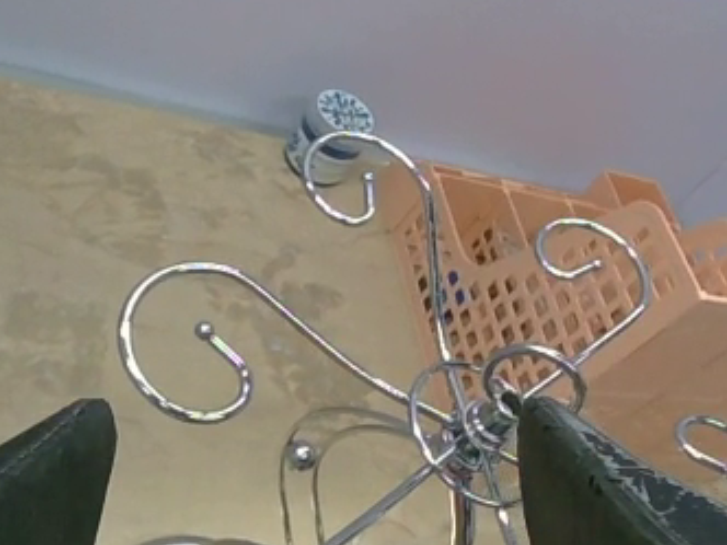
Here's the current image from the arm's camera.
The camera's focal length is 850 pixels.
Quick one: depth of pixel (432, 132)? Report lengths in centimetres.
Answer: 92.7 cm
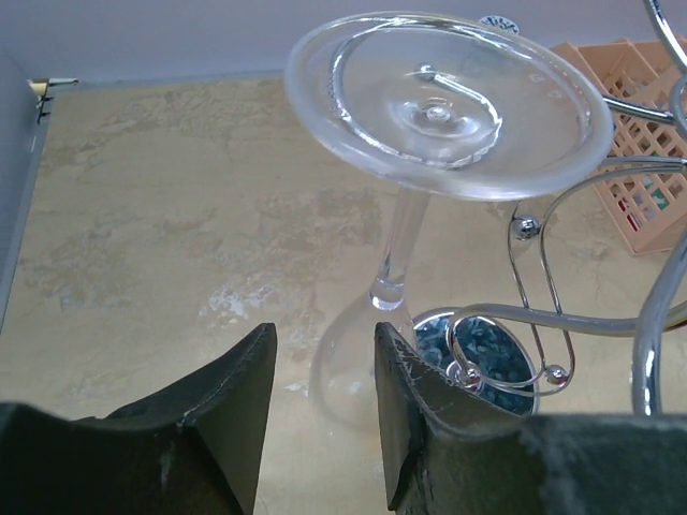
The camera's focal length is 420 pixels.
Quick one: depth of pixel (452, 490)? Report lengths in centimetres.
Answer: 5.6 cm
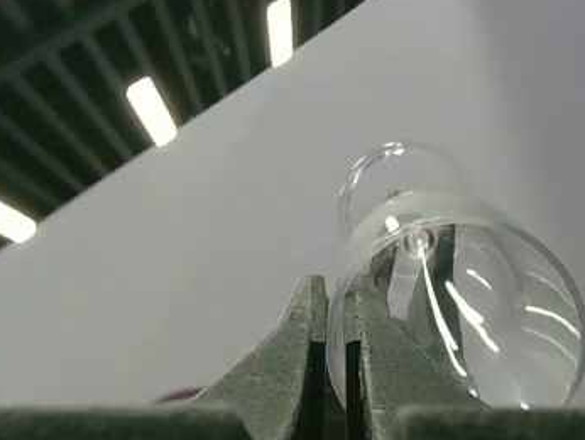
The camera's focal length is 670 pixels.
Quick one: depth of pixel (246, 56)? Report lengths in centimetres.
Answer: 337.1 cm
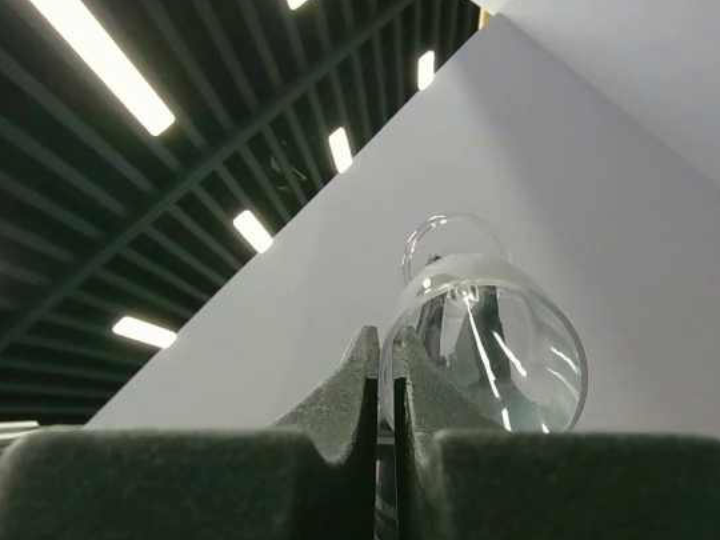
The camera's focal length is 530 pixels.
Quick one: depth of pixel (116, 124)? Report lengths in centimetres.
Answer: 210.2 cm
